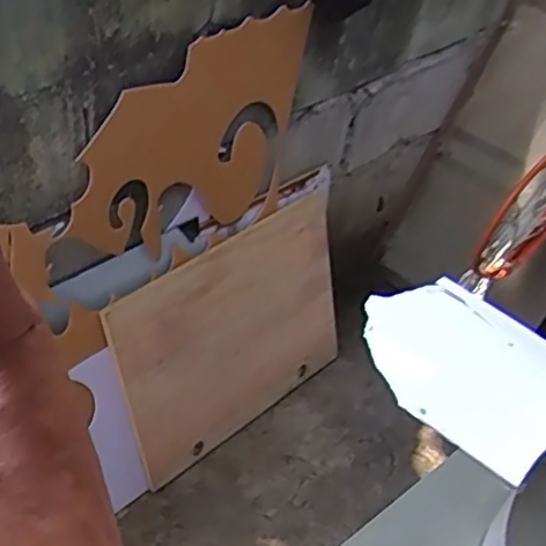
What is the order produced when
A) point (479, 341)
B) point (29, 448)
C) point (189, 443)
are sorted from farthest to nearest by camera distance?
point (189, 443), point (479, 341), point (29, 448)

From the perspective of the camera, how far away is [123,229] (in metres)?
1.185

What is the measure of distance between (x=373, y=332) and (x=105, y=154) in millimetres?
561

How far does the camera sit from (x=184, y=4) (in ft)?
3.507

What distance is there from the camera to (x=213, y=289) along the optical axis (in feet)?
4.656

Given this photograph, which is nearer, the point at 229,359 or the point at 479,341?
the point at 479,341

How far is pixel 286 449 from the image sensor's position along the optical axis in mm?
1539

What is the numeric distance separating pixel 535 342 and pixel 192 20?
2.212 feet

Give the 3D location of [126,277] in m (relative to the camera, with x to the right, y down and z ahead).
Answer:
(-0.264, 0.009, 1.253)

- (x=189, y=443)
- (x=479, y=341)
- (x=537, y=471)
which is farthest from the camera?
(x=189, y=443)

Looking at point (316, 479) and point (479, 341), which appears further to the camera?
point (316, 479)

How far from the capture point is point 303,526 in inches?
54.30

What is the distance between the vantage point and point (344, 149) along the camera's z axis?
165.3 cm

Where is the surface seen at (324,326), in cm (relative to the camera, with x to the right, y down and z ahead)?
(11.7, 13.5, 171.6)

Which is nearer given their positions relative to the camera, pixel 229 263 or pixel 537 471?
pixel 537 471

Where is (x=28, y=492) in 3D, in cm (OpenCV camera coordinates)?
(-11.5, 10.3, 31.0)

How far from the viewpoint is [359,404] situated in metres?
1.678

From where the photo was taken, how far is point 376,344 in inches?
28.05

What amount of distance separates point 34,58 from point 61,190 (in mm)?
191

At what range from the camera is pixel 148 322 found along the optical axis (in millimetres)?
1303

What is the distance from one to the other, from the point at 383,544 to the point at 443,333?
266mm

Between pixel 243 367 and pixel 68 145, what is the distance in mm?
659

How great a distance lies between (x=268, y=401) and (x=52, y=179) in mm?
770
